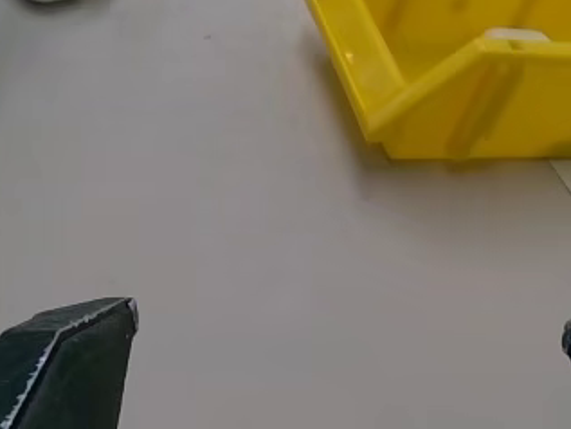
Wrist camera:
Between the surface at x=516, y=96 and the surface at x=96, y=309, the lens is nearest to the surface at x=96, y=309.
The surface at x=362, y=92 appears at a camera distance of 325mm.
Of the surface at x=18, y=424 and the surface at x=510, y=45, the more distant from the viewpoint is the surface at x=510, y=45.
The range from the camera to the surface at x=323, y=105 is 357mm.
